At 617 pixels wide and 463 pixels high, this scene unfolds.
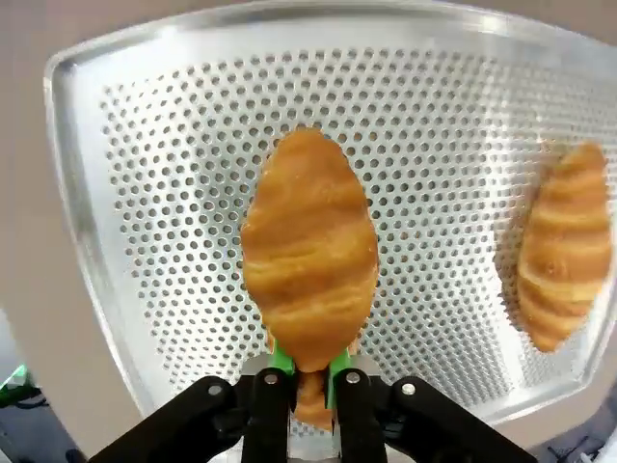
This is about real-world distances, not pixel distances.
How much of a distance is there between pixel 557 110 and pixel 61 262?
0.332m

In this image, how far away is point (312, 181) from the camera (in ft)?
0.370

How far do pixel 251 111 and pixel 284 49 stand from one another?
0.035 m

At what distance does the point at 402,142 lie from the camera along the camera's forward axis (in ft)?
0.569

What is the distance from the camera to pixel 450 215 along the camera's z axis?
19.0cm

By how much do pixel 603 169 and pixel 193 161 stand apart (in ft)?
0.789

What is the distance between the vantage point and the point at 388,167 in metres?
0.178

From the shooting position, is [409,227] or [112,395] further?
[112,395]

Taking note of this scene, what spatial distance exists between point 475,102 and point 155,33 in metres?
0.173

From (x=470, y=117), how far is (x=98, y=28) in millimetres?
211

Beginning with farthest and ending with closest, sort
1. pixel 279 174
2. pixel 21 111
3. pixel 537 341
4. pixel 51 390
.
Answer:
pixel 51 390 > pixel 537 341 > pixel 21 111 > pixel 279 174

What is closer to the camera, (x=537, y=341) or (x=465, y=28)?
(x=465, y=28)

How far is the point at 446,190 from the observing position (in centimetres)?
18.4

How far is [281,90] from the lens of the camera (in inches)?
6.32

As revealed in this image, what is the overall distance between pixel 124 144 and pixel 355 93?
12.3cm

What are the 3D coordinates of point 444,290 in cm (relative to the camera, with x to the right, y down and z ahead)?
(8.5, 3.3, 20.6)

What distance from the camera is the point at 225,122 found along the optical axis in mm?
165

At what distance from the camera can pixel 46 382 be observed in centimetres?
21.8

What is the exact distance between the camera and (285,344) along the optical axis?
11.4 centimetres

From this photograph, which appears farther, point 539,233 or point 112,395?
point 112,395

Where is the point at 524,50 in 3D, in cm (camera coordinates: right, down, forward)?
(12.7, -11.1, 15.7)

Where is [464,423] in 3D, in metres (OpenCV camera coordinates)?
(0.043, 0.051, 0.080)

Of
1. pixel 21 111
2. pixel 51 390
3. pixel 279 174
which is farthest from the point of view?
pixel 51 390
